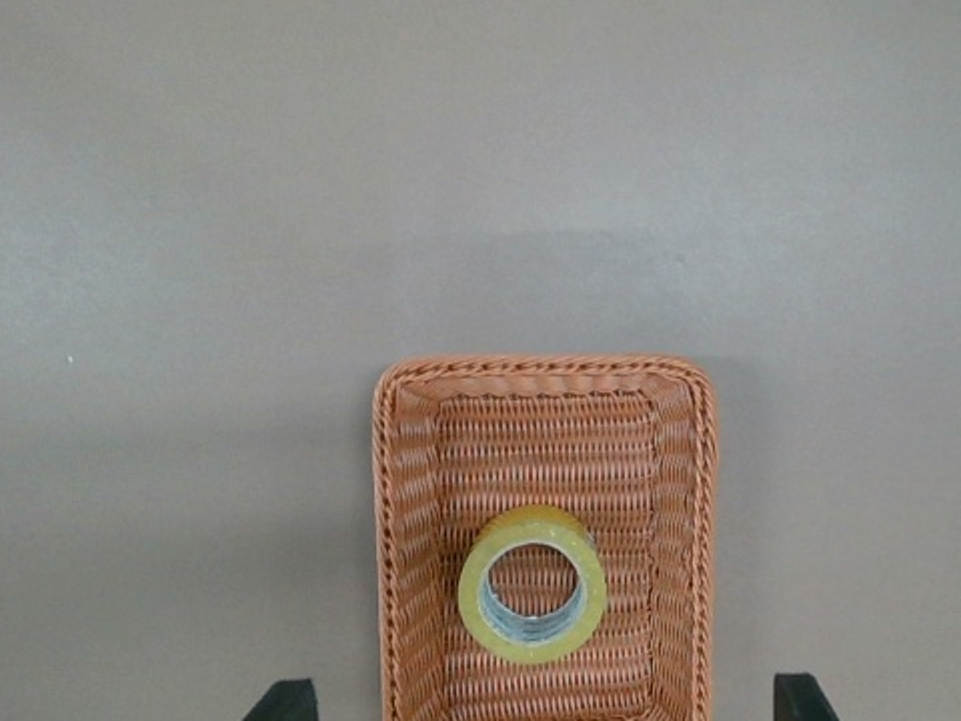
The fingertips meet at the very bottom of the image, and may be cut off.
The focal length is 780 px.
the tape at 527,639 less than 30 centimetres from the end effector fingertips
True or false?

false

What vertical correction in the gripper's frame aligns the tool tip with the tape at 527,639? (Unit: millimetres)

166 millimetres down

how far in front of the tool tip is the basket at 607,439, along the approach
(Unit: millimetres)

448 millimetres

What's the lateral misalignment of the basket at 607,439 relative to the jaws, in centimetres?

2.3 centimetres to the right

